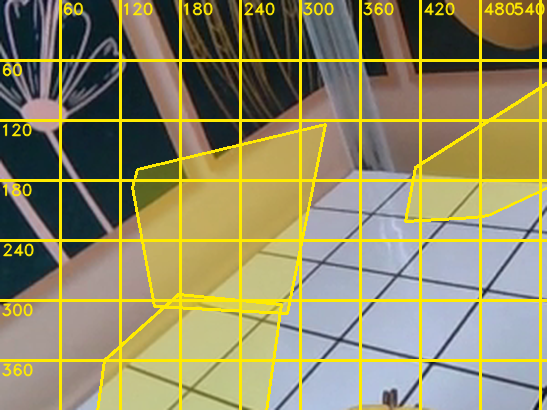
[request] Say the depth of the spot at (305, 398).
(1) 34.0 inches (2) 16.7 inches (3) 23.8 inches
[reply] 3
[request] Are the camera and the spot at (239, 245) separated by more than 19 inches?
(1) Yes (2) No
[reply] 1
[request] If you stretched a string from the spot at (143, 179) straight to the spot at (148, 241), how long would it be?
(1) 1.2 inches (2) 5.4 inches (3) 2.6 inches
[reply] 3
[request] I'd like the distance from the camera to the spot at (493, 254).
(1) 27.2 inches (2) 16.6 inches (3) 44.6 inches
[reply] 1
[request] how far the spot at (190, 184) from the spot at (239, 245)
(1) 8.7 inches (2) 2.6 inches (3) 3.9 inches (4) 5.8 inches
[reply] 3
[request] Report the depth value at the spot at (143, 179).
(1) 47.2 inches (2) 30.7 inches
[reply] 2
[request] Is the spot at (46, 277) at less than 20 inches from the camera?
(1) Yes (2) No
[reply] 2
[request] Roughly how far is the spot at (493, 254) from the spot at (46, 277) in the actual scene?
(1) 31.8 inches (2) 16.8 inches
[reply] 2
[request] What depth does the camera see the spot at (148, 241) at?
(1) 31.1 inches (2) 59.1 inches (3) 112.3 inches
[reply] 1
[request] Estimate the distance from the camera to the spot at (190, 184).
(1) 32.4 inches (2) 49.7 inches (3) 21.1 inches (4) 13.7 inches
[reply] 1
